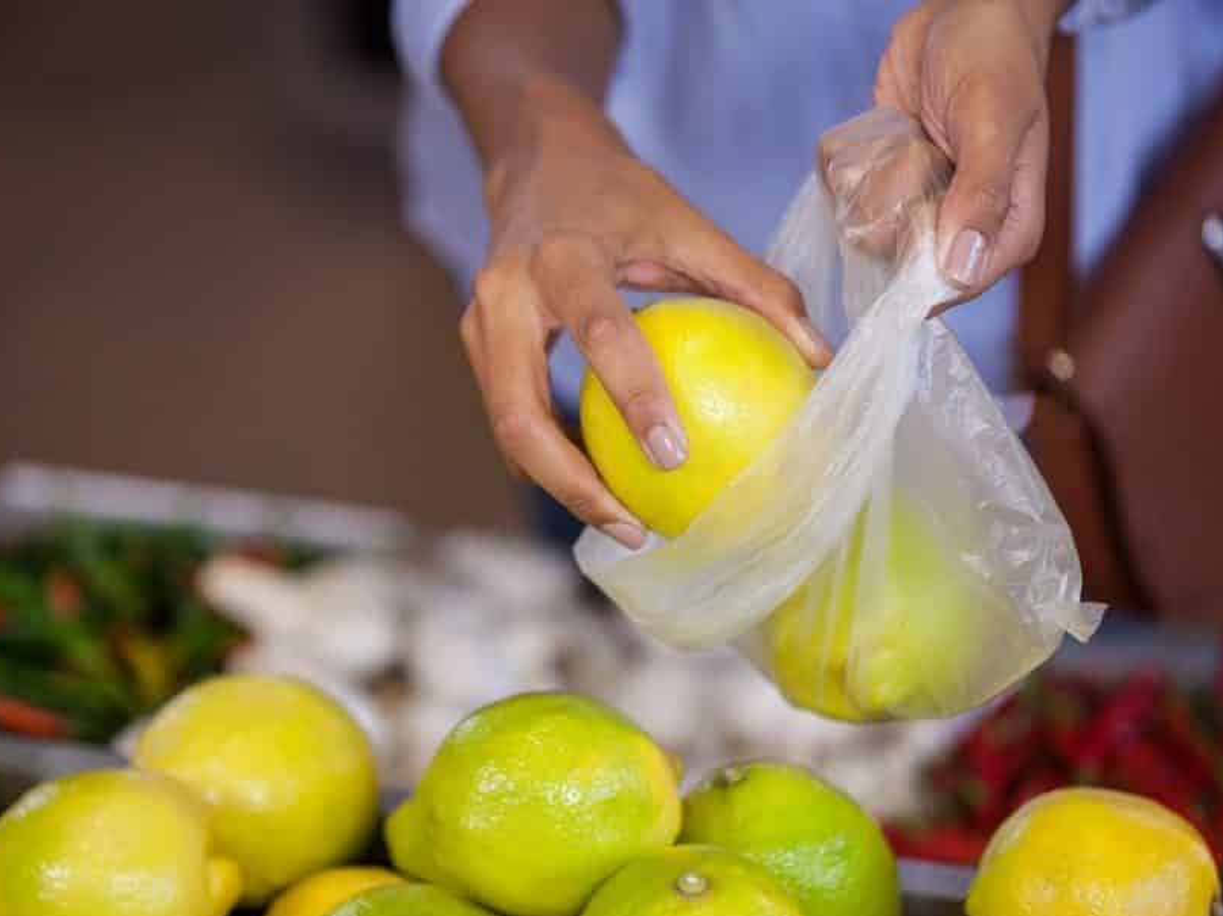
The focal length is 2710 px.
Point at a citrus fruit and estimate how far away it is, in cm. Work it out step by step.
Location: (536, 805)
Endpoints: (389, 846), (670, 765)
Size in the image = √((670 - 389)² + (846 - 765)²) = 292 px
Actual size ≈ 8.8 cm
Depth = focal length · actual size / size in the image = 2710 · 8.8 / 292 = 81.7 cm
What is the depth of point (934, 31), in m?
0.903
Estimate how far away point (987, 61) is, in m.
0.879
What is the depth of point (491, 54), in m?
1.043
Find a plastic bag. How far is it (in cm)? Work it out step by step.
Location: (871, 485)
Endpoints: (862, 720), (886, 112)
Size in the image = √((886 - 862)² + (720 - 112)²) = 608 px
Actual size ≈ 18.6 cm
Depth = focal length · actual size / size in the image = 2710 · 18.6 / 608 = 82.9 cm
